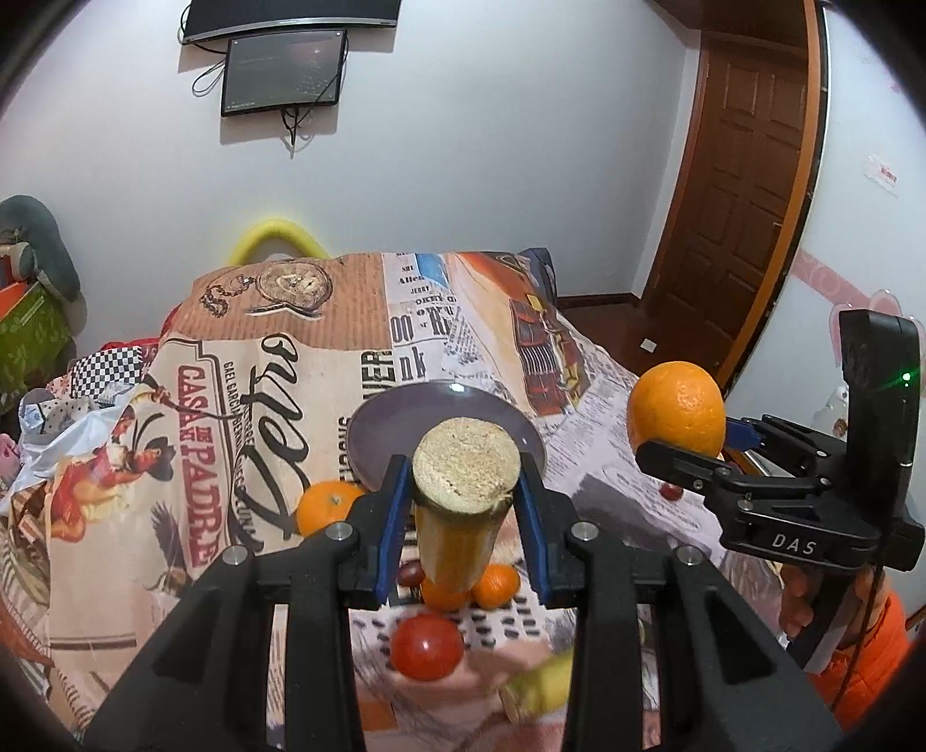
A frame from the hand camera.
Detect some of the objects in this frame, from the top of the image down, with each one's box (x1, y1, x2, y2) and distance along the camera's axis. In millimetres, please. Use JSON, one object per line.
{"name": "yellow foam tube", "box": [229, 219, 330, 266], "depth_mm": 1066}
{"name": "gray plate", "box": [347, 381, 545, 490], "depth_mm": 356}
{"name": "red grape", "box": [397, 559, 425, 588], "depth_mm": 226}
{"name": "red tomato", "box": [391, 614, 464, 681], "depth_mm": 163}

